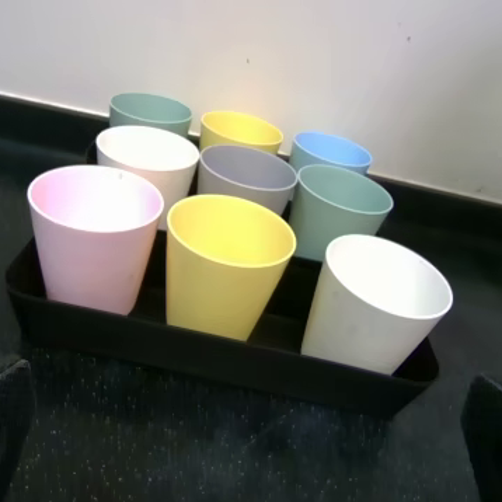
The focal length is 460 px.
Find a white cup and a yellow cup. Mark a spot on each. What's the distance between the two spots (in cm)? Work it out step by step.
White cup: pixel (366, 338), depth ≈ 24.8 cm
Yellow cup: pixel (232, 239), depth ≈ 30.2 cm
Difference in the image plane ≈ 9.2 cm
Depth difference = 30.2 - 24.8 = 5.4 cm
Straight-line distance = sqrt(difference in the image plane^2 + depth difference^2) = sqrt(9.2^2 + 5.4^2) = 10.7 cm
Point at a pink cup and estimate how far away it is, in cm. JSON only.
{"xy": [96, 204], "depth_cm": 29.3}
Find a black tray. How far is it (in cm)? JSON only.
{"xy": [264, 365], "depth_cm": 27.0}
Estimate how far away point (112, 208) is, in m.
0.295
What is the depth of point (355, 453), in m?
0.260
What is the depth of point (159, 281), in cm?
33.5
